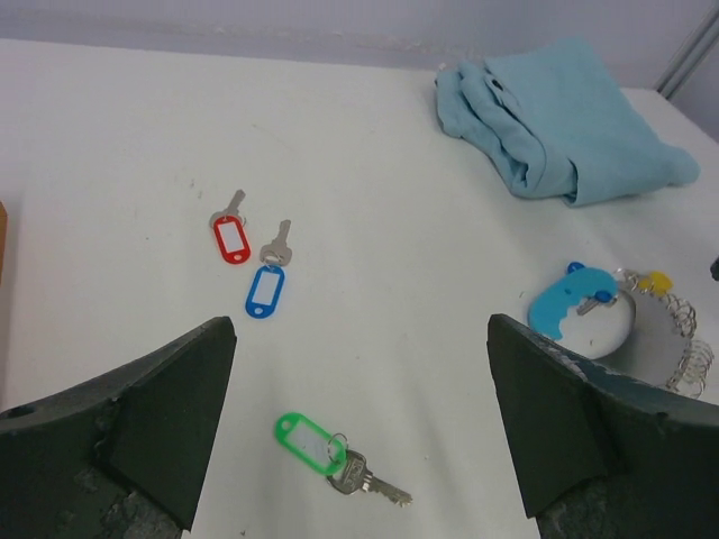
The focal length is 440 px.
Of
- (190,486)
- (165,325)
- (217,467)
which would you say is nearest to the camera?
(190,486)

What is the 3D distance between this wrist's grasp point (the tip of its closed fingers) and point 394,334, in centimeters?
18.7

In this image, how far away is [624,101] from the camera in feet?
1.797

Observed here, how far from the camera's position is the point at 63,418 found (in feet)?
0.228

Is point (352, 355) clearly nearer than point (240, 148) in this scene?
Yes

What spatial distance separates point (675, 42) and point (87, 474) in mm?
968

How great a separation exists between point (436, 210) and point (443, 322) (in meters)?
0.132

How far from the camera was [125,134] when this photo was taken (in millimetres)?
412

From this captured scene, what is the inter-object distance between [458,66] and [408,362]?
40.9cm

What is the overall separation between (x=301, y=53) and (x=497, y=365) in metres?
0.571

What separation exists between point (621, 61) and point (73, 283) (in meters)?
0.856

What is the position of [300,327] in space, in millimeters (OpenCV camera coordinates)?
(-48, 43, 319)

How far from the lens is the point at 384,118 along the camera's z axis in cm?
52.3

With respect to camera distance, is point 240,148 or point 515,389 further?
point 240,148

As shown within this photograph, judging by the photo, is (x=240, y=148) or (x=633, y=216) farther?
(x=633, y=216)

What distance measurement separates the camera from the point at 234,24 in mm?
545

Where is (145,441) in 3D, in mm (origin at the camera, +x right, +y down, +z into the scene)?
(-45, 35, 88)

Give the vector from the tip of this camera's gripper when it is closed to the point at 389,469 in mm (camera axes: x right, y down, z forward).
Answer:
(16, 104, 119)

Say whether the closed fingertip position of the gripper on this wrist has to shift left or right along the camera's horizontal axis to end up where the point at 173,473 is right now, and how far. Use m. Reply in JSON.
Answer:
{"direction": "left", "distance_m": 0.042}

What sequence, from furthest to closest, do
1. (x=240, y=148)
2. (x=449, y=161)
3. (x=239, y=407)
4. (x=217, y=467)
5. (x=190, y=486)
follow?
1. (x=449, y=161)
2. (x=240, y=148)
3. (x=239, y=407)
4. (x=217, y=467)
5. (x=190, y=486)

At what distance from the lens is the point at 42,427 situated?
0.063 meters

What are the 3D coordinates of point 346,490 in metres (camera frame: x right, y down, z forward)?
(-0.012, 0.129, 0.254)

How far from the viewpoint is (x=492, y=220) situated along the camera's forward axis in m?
0.443

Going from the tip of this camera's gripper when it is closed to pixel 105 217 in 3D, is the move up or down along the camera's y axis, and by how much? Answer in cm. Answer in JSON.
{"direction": "up", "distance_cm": 6.0}

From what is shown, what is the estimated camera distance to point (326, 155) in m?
0.455

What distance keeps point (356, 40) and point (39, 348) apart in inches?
20.71

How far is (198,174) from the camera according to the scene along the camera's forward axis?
398 mm
